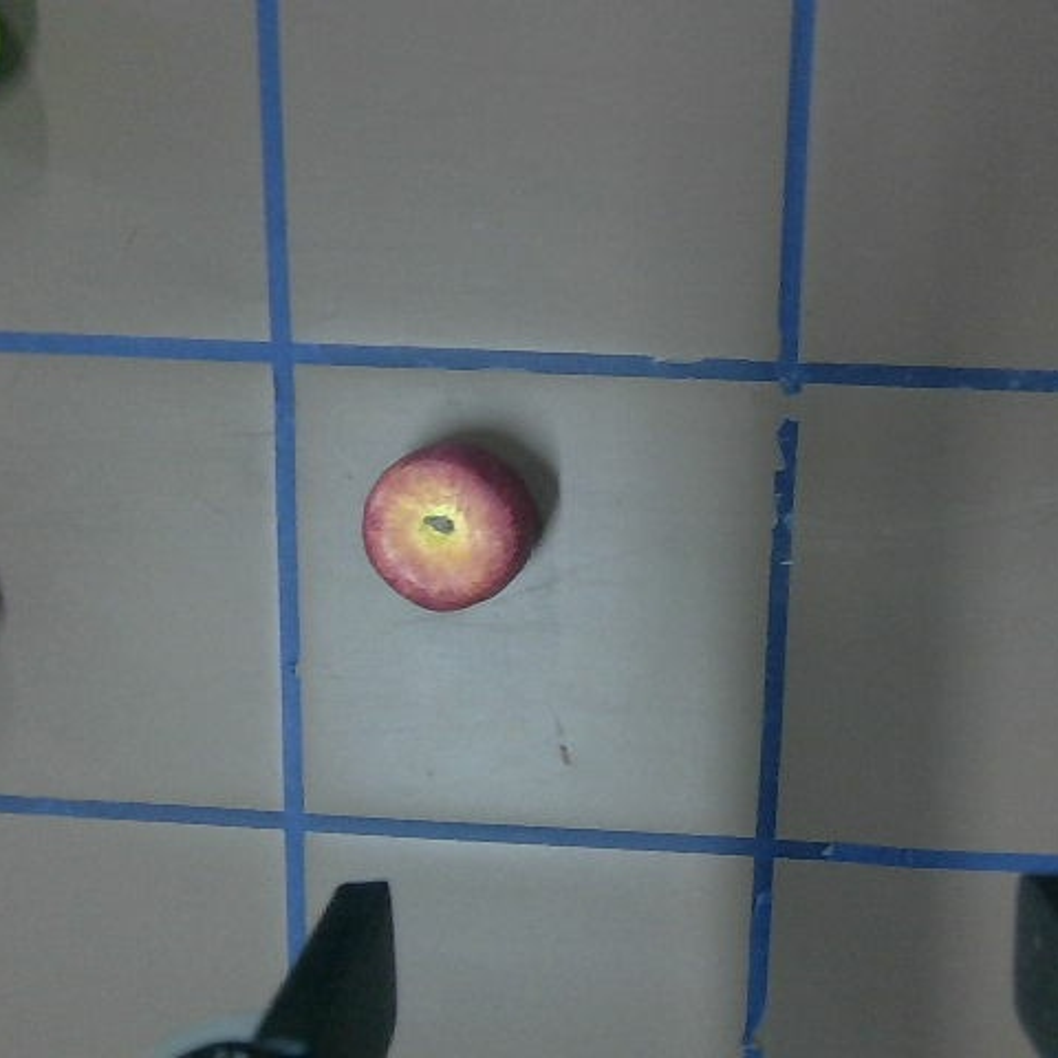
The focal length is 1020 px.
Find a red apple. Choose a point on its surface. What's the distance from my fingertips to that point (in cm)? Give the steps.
Where the fingertips would meet: pixel (698, 899), depth: about 16.0 cm
Red apple: pixel (448, 512), depth: about 43.1 cm
Forward = object depth - fingertip depth = 43.1 - 16.0 = 27.1 cm
Right of the fingertips: about -8.4 cm
Down from the fingertips: about -6.6 cm
Total distance = sqrt(forward^2 + right^2 + down^2) = sqrt(27.1^2 + (-8.4)^2 + (-6.6)^2) = 29.1 cm
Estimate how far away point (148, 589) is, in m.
0.507
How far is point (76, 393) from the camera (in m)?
0.491
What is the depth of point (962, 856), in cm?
51.3
